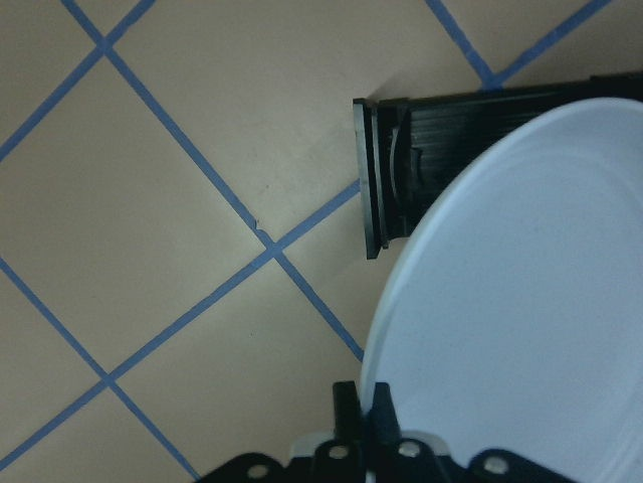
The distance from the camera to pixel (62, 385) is 503 mm.
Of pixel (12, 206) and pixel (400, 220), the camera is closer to pixel (400, 220).
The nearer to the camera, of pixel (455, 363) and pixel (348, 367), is pixel (455, 363).
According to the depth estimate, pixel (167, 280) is 450 mm from the camera.
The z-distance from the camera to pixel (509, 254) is 185 mm.
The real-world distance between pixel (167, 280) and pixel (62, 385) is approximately 184 mm.
